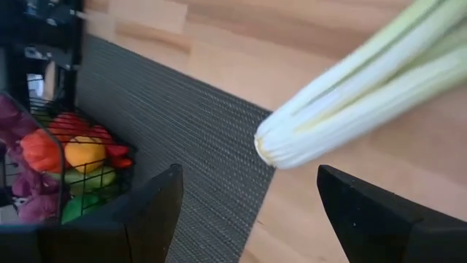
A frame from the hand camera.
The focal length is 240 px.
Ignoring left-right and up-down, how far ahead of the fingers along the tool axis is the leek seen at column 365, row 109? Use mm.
Roughly 84 mm.

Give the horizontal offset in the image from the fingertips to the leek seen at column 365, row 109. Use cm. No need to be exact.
It's 9 cm right.

